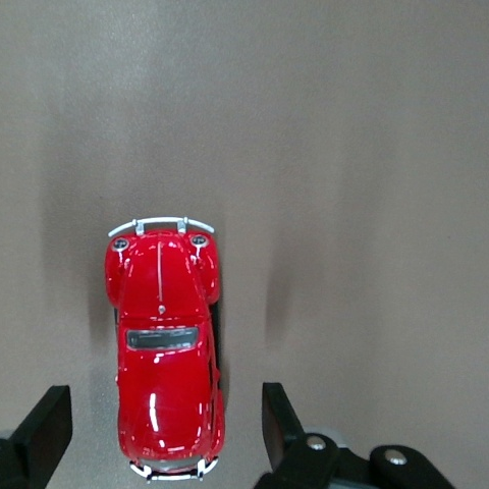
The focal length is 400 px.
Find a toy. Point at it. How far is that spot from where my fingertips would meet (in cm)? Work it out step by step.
Where the fingertips would meet: pixel (167, 398), depth ~ 16.4 cm
Toy: pixel (164, 357), depth ~ 14.2 cm
Forward = object depth - fingertip depth = 14.2 - 16.4 = -2.2 cm
Right of the fingertips ~ 0.0 cm
Down from the fingertips ~ -2.3 cm
Distance = sqrt(forward**2 + right**2 + down**2) = sqrt((-2.2)**2 + 0.0**2 + (-2.3)**2) = 3.2 cm
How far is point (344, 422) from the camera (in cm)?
18.3
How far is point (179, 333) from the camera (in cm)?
14.3
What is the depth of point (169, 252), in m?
0.144
